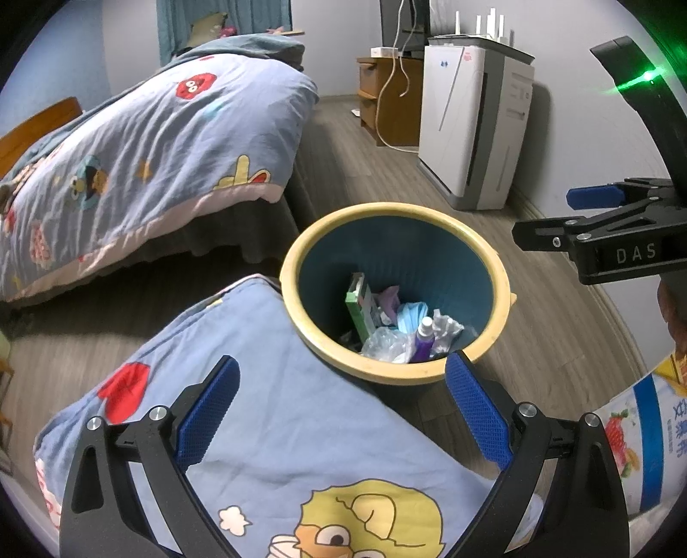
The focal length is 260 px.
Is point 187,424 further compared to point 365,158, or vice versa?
point 365,158

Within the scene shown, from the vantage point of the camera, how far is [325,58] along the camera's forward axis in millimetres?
2037

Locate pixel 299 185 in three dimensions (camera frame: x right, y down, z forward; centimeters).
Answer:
(-8.6, -18.9, 48.0)

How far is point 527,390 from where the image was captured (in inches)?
16.44

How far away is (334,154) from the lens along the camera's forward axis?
3.936 ft

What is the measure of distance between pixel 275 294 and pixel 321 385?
130 millimetres

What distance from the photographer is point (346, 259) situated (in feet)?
1.33

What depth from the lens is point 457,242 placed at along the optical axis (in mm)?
341

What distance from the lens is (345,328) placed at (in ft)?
1.56

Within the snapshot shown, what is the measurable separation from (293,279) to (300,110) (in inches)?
9.51

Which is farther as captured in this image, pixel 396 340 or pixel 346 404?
pixel 396 340

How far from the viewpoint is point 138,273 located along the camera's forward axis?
68.1 cm

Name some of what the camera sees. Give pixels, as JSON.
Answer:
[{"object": "blue-and-white printed package", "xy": [639, 438]}]

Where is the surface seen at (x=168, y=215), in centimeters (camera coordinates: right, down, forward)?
(-27.6, -10.7, 34.0)

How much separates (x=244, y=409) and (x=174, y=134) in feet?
1.33

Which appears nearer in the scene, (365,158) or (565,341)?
(565,341)

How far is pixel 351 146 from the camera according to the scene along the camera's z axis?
127.3 cm

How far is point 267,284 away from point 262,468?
215 mm
